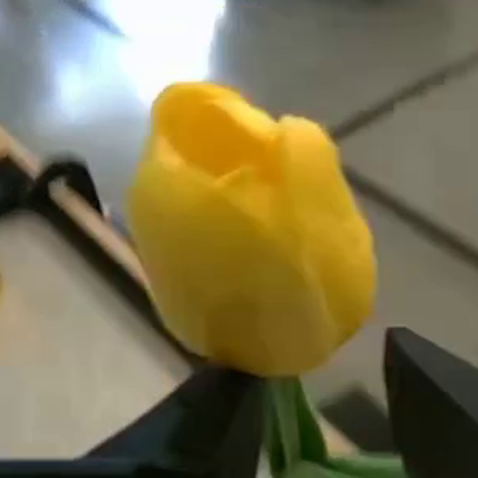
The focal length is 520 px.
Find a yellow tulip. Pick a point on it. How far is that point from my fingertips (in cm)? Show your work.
Where the fingertips would meet: at (340, 352), depth ≈ 10.9 cm
Yellow tulip: at (250, 231), depth ≈ 7.5 cm
Forward = object depth − fingertip depth = 7.5 − 10.9 = -3.4 cm
Right of the fingertips ≈ -1.6 cm
Down from the fingertips ≈ -2.3 cm
Total distance = √(forward² + right² + down²) = √((-3.4)² + (-1.6)² + (-2.3)²) = 4.4 cm
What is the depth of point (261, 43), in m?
2.641
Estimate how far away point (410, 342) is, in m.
0.097
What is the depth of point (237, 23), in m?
2.803
